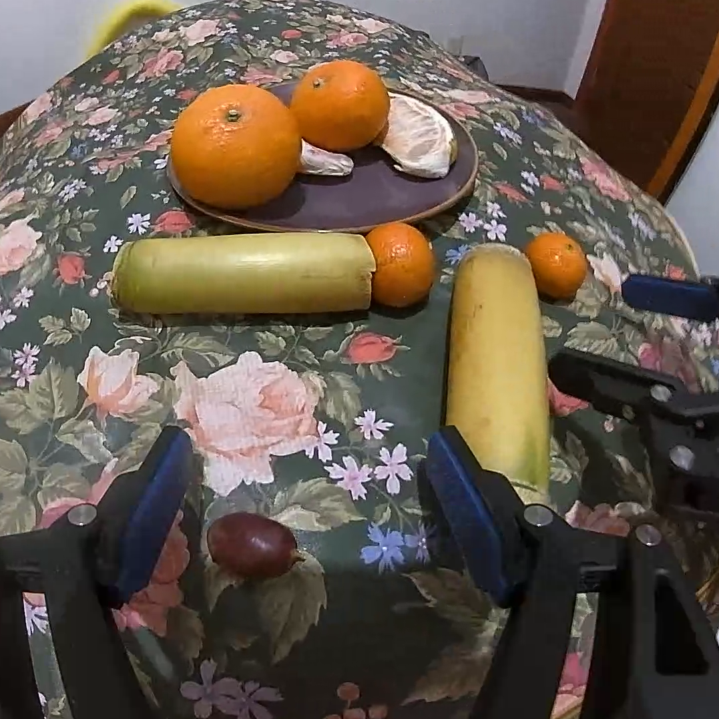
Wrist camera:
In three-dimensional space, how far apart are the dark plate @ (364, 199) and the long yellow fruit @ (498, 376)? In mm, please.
135mm.
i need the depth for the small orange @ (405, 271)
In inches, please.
6.4in.
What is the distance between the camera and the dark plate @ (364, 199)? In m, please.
0.222m.
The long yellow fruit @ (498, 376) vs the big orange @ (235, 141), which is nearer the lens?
The long yellow fruit.
